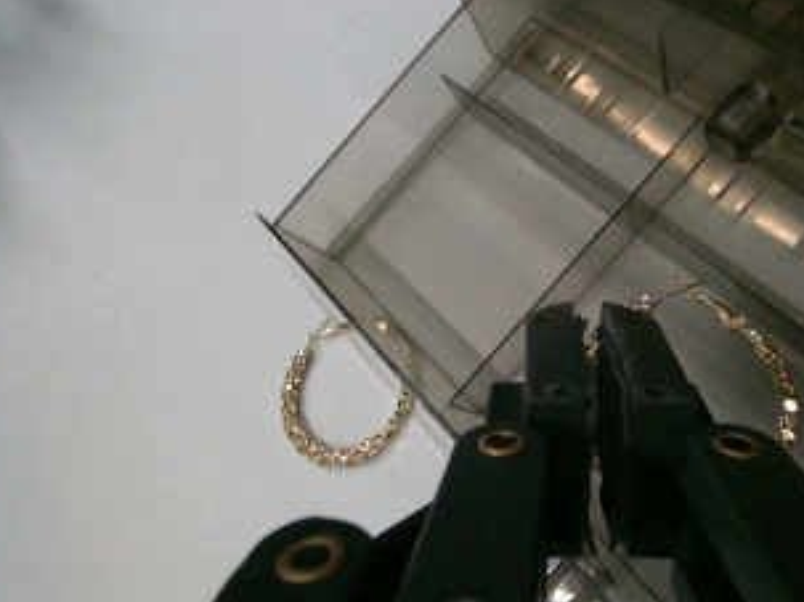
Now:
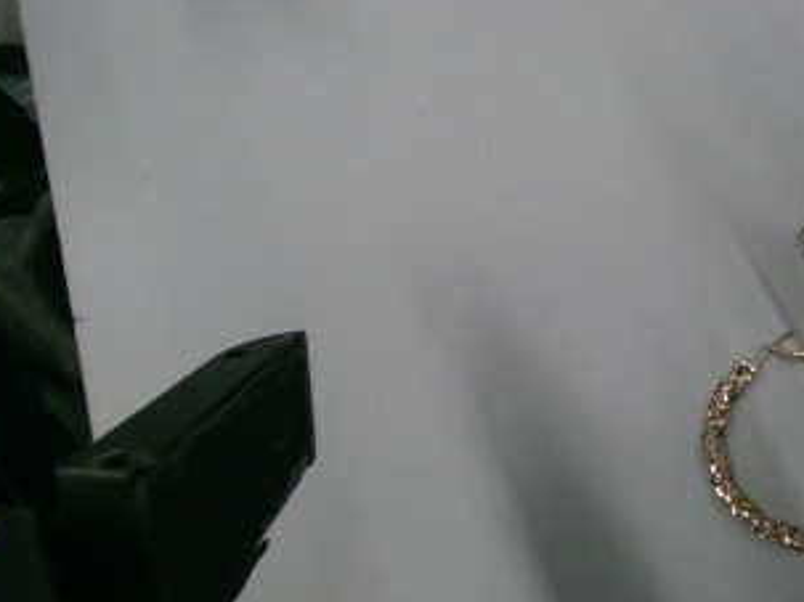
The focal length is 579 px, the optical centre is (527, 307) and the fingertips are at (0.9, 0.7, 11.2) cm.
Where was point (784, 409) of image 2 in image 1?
[332, 373]
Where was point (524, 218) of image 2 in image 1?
[166, 319]
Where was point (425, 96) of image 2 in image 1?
[102, 265]
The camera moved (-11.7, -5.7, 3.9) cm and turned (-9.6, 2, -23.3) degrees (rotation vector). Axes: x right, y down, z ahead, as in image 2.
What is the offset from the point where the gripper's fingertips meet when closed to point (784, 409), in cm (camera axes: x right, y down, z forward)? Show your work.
In image 1: (332, 373)
Lens distortion: small
Without the rotation = (332, 373) rotated by (9.6, -2, 23.3) degrees = (318, 190)
Shift in x = 318 - 784 = -466 px
Pixels from centre = 318 - 527 = -209 px
Depth = (focal length * move right - pixels from centre * move ahead) / shift = (579 * (-11.7) - (-209) * 3.9) / (-466) = (-6774.3 - (-815.1)) / (-466) = -5959.2 / (-466) = 12.8 cm
Right of the camera = (x - centre x) * depth / focal length = (784 - 527) * 12.8 / 579 = 5.7 cm
Down from the camera = (y - centre y) * depth / focal length = (409 - 307) * 12.8 / 579 = 2.3 cm
Offset = (right, down, depth) - fingertips = (5.7, 2.3, 12.8) - (0.9, 0.7, 11.2) = (4.8, 1.6, 1.6) cm
Would closing now pinch that exact spot? no
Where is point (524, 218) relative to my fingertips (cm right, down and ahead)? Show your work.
In image 1: (166, 319)
Lens distortion: small
Without the rotation = (166, 319) rotated by (9.6, -2, 23.3) degrees = (172, 66)
Shift in x = 172 - 524 = -352 px
Pixels from centre = 172 - 527 = -355 px
Depth = (focal length * move right - pixels from centre * move ahead) / shift = (579 * (-11.7) - (-355) * 3.9) / (-352) = (-6774.3 - (-1384.5)) / (-352) = -5389.8 / (-352) = 15.3 cm
Right of the camera = (x - centre x) * depth / focal length = (524 - 527) * 15.3 / 579 = -0.1 cm
Down from the camera = (y - centre y) * depth / focal length = (218 - 307) * 15.3 / 579 = -2.4 cm
Offset = (right, down, depth) - fingertips = (-0.1, -2.4, 15.3) - (0.9, 0.7, 11.2) = (-1.0, -3.1, 4.1) cm
Would closing now pinch that exact spot? no
